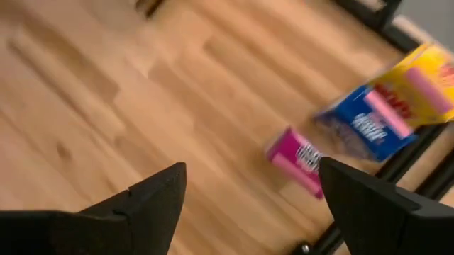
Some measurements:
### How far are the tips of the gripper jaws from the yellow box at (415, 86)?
Estimated at 21.4 centimeters.

